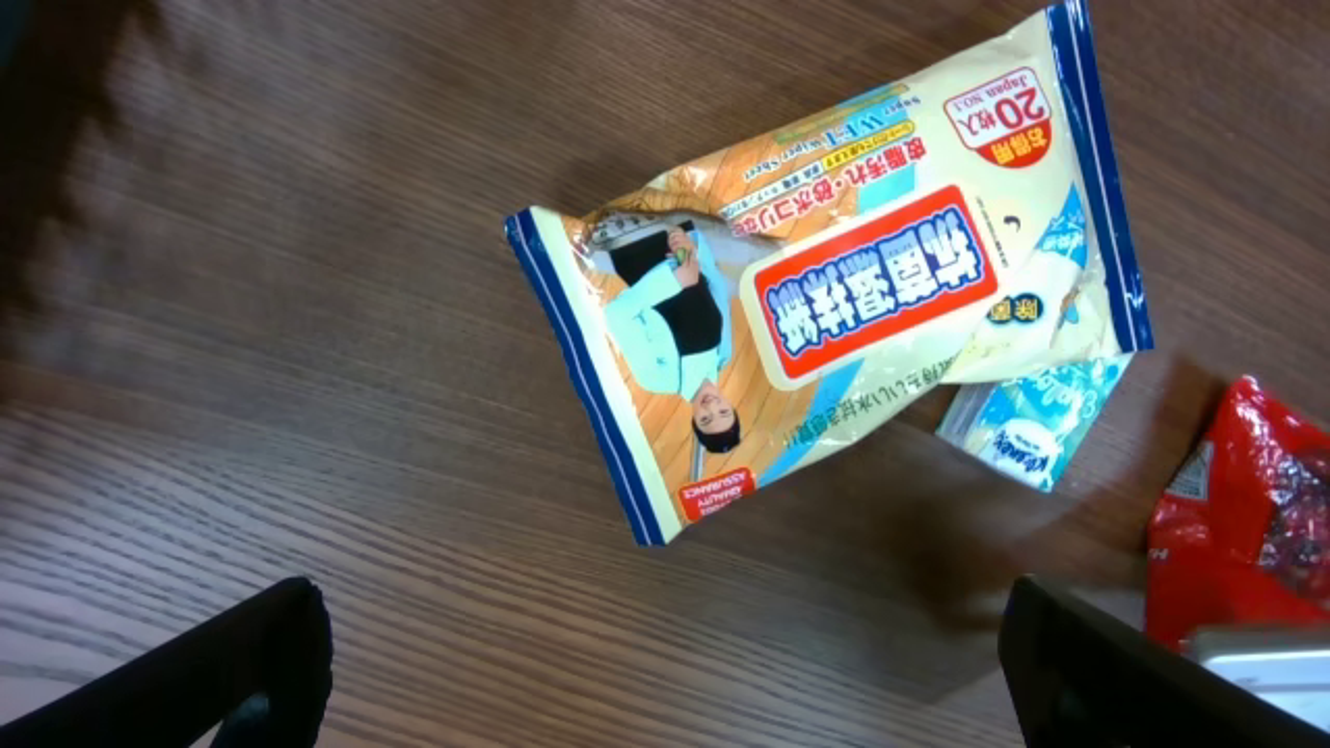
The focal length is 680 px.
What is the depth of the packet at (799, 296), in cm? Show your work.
Physical span: about 21.7 cm
Edges: (575, 383), (1116, 174)
Span in pixels = sqrt((1116 - 575)^2 + (383 - 174)^2) = 580 px
Distance from the camera = focal length * physical span / span in pixels = 680 * 21.7 / 580 = 25.4 cm
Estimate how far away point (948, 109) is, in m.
0.24
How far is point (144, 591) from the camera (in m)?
0.27
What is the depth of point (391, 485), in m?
0.27
